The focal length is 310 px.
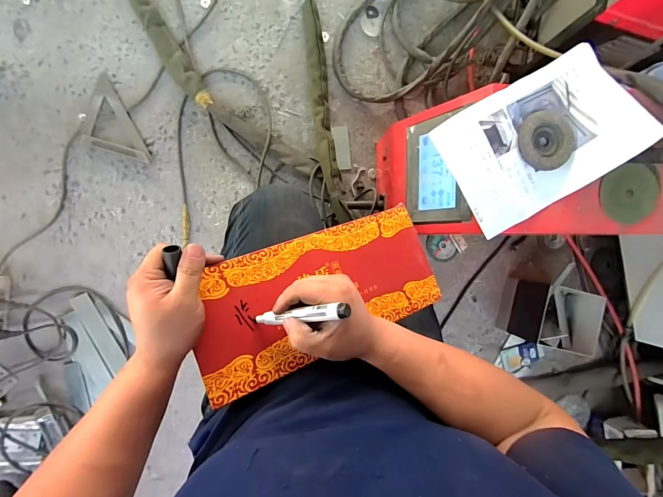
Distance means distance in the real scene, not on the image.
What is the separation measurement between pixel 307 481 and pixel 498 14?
996mm

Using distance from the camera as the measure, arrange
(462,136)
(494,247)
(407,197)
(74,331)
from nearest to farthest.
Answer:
(462,136) < (407,197) < (74,331) < (494,247)

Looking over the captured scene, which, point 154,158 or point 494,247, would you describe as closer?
point 154,158

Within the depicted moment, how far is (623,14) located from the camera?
21.59 inches

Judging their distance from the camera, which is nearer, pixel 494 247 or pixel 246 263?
pixel 246 263

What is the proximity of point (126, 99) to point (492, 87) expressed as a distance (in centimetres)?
85.1

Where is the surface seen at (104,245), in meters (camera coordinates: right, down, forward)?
(-0.575, -0.008, 0.777)

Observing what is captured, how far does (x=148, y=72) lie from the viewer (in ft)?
2.63

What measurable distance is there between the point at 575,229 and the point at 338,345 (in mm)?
488

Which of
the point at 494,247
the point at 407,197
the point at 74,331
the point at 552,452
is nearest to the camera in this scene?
the point at 552,452

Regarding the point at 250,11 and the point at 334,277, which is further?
the point at 250,11

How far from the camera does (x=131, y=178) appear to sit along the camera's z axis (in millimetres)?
789

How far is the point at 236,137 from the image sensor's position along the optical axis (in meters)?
0.81

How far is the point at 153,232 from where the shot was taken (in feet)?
2.59

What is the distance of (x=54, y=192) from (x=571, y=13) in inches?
49.18

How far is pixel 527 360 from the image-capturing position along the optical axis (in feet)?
3.07

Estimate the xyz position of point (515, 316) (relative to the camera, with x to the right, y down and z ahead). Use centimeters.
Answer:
(52.4, 19.3, 87.5)

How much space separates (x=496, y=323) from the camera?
928 mm

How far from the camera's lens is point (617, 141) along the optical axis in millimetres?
471

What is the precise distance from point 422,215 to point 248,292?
410mm

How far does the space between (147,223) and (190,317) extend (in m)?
0.60

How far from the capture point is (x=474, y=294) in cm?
91.7

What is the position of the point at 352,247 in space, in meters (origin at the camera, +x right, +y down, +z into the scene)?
(0.029, -0.001, 0.420)
